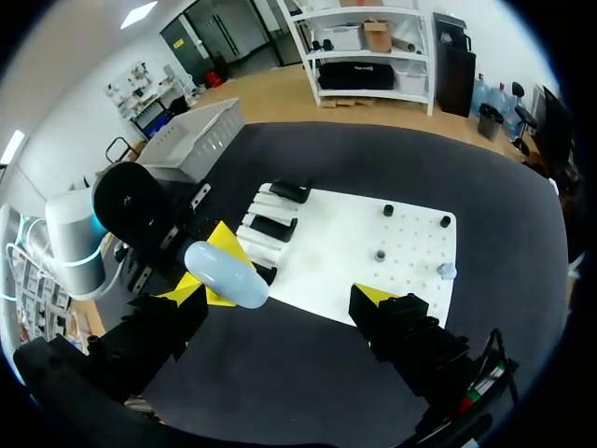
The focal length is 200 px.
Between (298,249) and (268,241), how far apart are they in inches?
1.74

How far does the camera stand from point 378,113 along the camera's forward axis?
4.785 feet

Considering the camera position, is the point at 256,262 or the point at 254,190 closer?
the point at 256,262

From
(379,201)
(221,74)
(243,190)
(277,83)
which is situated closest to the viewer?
(379,201)

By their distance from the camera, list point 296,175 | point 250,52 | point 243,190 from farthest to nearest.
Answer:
point 250,52 → point 243,190 → point 296,175

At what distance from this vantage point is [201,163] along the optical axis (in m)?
0.39

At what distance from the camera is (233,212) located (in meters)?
0.32

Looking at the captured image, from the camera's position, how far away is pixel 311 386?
0.508ft

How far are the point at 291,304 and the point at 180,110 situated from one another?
4600mm

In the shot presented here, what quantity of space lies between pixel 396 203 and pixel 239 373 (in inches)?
11.62

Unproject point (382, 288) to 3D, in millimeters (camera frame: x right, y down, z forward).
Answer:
(104, 76, 185)

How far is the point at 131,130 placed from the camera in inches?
104.72

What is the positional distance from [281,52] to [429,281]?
399.8cm

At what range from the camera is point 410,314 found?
62 mm

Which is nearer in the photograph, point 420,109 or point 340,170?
point 340,170

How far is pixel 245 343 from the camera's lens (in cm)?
20.4

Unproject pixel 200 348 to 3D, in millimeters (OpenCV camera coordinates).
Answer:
(-120, 183, 214)

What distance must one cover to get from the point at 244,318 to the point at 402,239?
21.5cm

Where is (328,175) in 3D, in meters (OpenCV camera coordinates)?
(0.066, -0.065, 0.294)

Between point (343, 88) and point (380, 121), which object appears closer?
point (380, 121)

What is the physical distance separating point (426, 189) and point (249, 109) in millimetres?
2523

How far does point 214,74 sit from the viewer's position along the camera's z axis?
3.21m

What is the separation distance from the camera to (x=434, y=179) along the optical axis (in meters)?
0.23
